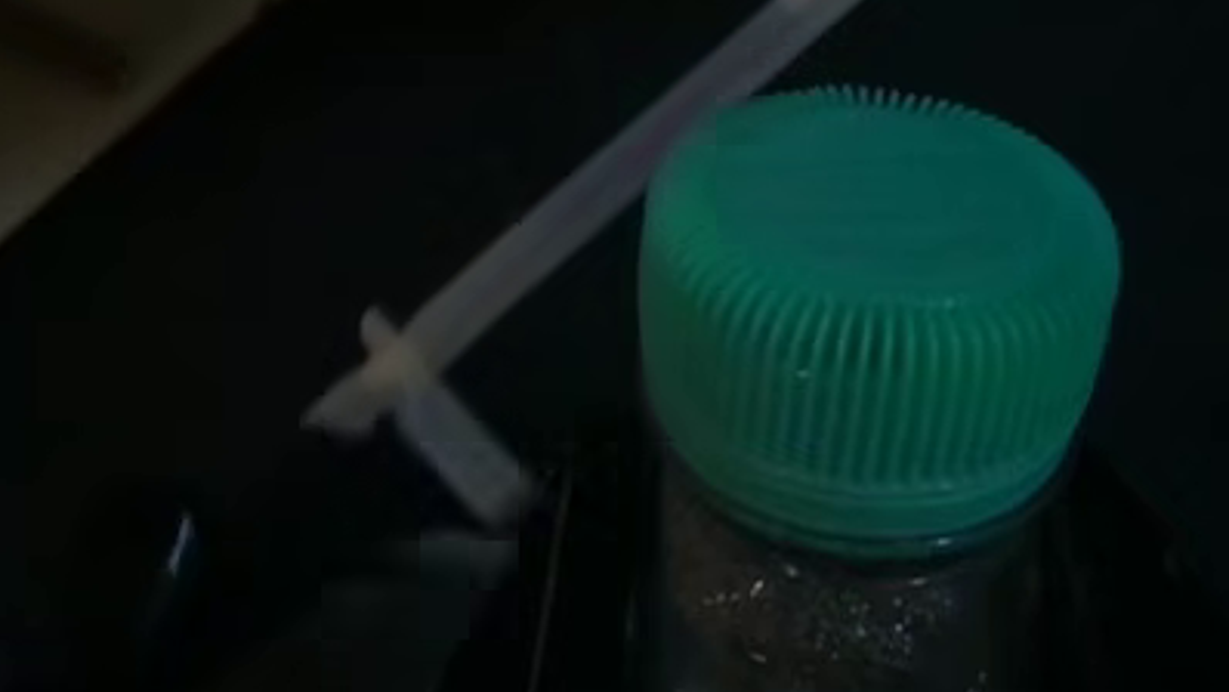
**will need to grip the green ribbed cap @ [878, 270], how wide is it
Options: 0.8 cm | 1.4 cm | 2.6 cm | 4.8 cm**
2.6 cm

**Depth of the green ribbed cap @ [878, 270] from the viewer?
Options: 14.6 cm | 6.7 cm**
6.7 cm

